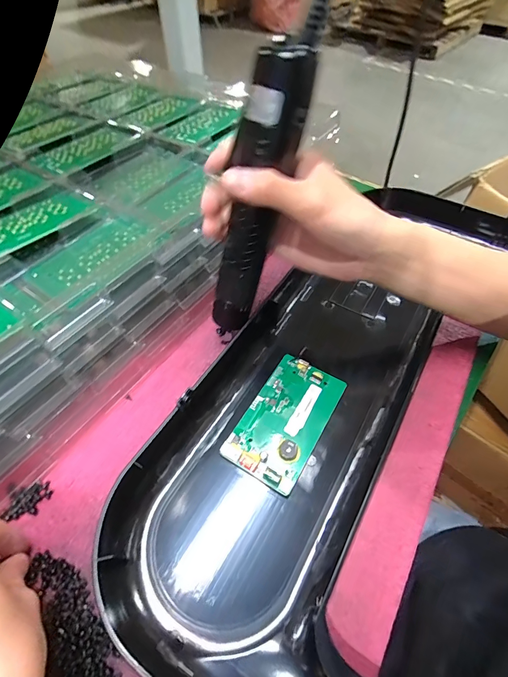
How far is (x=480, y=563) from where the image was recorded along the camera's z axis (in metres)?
0.371

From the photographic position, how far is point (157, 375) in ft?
1.032

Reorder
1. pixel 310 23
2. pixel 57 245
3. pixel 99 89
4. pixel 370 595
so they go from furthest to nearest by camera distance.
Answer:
1. pixel 99 89
2. pixel 57 245
3. pixel 370 595
4. pixel 310 23

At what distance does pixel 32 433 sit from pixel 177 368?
119 mm

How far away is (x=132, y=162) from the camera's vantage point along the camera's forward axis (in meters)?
0.383

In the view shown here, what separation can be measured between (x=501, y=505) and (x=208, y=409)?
0.649m

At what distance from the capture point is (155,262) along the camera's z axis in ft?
0.915

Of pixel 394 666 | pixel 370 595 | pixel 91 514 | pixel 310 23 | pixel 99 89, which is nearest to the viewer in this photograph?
pixel 310 23

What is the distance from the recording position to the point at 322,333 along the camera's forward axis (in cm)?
40.3

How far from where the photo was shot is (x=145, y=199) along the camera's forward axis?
1.125 ft

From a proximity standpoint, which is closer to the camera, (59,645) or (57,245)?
(59,645)

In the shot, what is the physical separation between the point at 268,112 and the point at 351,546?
279 mm

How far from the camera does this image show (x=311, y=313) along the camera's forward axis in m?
0.398

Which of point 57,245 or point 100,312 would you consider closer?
point 100,312

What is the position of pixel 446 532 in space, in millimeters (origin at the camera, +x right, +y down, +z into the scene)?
(231, 233, 424)

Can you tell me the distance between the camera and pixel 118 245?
29.8 cm

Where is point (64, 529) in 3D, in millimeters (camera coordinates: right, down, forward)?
(-131, 132, 243)

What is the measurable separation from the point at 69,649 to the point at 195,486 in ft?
0.361

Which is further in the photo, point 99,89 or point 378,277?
point 99,89

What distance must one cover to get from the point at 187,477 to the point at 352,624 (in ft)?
0.456

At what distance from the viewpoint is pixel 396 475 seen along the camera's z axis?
10.48 inches

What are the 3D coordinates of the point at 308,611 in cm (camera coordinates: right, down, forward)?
(3.2, 16.3, 21.0)

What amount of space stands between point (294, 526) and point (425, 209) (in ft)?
1.253
